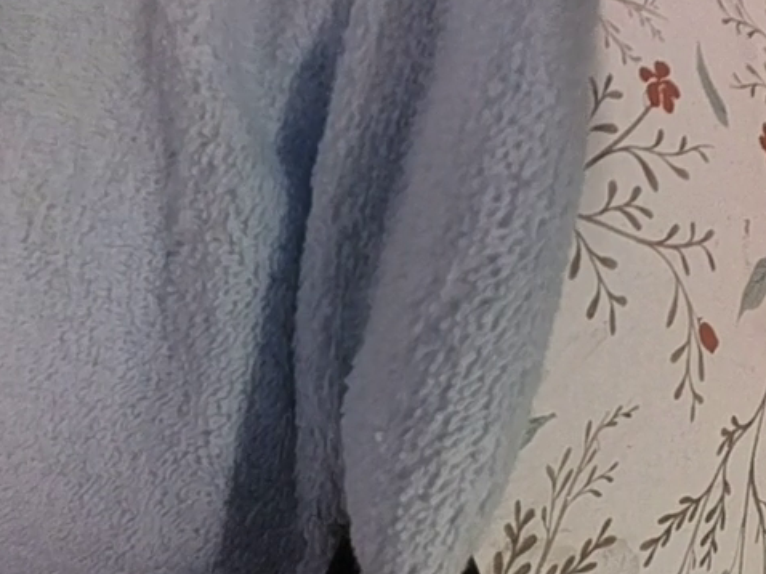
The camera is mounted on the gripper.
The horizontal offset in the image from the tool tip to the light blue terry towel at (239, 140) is three centimetres left.
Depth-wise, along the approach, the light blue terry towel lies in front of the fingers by three centimetres.
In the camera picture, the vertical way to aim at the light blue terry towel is up.
